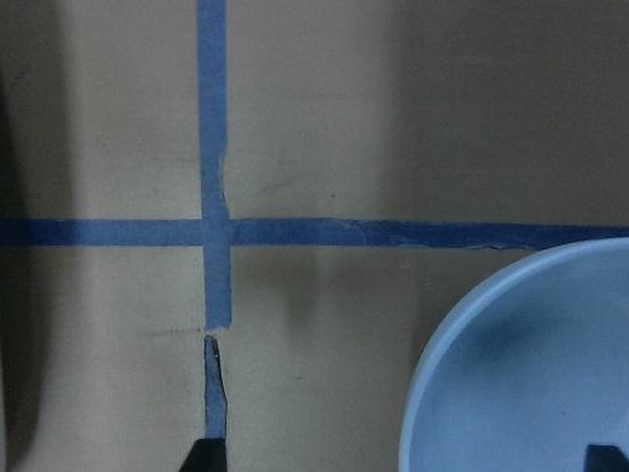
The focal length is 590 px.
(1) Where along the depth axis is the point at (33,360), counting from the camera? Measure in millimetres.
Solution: 215 mm
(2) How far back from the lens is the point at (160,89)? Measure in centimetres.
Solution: 19.7 cm
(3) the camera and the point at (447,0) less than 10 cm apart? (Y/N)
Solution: N
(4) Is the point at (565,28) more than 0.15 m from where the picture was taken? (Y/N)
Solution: Y
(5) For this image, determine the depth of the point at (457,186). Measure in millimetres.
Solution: 200 mm
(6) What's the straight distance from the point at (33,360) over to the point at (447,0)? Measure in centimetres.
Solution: 18.9 cm
